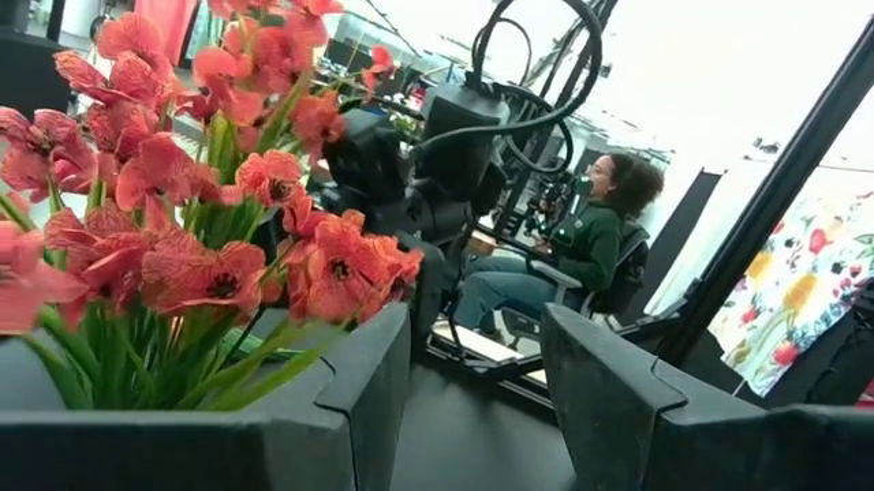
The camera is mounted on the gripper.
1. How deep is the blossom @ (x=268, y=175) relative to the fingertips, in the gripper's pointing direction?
10.3 centimetres
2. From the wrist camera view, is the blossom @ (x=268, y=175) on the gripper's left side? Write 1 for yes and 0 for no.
1
